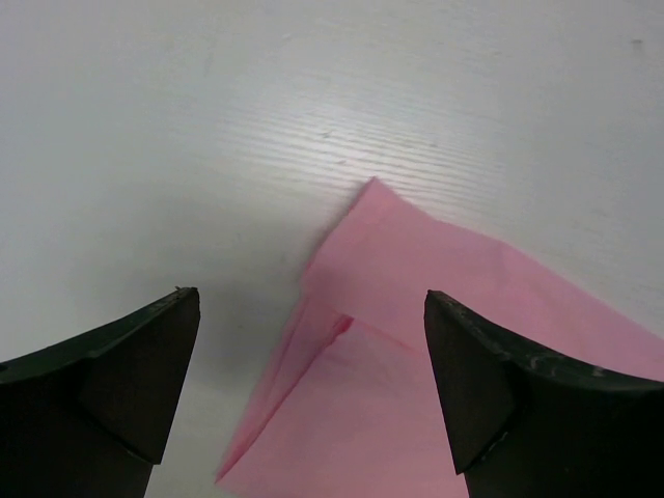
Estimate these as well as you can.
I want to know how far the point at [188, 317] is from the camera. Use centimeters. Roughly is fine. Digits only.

14

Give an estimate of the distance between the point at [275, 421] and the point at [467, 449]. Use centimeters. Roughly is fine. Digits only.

20

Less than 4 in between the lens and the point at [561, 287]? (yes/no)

no

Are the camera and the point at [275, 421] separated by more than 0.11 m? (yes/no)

yes

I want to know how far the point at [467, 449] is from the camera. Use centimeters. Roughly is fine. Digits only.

10

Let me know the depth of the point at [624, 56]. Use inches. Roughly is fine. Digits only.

10

